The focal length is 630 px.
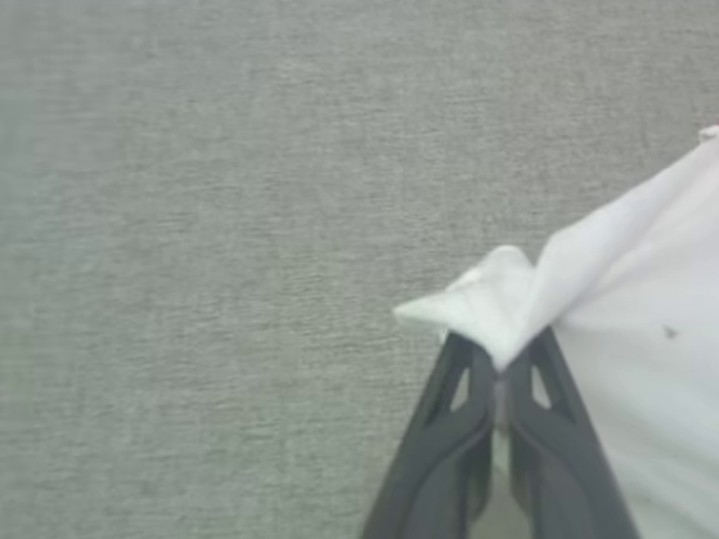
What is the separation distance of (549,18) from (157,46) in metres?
0.136

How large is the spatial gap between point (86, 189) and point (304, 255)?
2.94 inches

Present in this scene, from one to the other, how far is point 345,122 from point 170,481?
11.4cm

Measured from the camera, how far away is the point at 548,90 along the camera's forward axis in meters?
0.197

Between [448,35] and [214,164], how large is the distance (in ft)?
0.287

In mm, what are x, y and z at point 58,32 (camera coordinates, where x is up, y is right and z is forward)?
(85, -105, 257)

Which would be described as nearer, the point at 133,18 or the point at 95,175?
the point at 95,175

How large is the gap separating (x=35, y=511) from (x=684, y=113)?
8.33 inches

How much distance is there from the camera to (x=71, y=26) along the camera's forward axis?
0.258 m

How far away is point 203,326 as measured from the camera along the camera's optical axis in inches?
7.36

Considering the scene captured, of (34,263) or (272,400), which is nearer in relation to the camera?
(272,400)

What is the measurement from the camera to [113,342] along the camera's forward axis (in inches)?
7.55

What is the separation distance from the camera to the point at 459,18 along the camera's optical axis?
22.0 centimetres

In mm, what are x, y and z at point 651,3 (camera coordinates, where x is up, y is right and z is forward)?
(95, 101, 207)

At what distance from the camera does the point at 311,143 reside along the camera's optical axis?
0.679ft

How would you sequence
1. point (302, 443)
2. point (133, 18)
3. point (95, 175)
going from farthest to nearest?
point (133, 18), point (95, 175), point (302, 443)

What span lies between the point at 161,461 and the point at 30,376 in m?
0.047

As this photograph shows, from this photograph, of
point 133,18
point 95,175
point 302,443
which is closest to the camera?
point 302,443

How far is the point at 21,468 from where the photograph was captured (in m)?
0.183

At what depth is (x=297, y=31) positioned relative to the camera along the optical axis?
0.232 meters

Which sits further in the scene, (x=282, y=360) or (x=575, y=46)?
(x=575, y=46)

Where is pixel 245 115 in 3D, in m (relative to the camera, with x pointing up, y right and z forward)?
(0.049, -0.035, 0.218)

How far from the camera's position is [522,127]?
0.193m
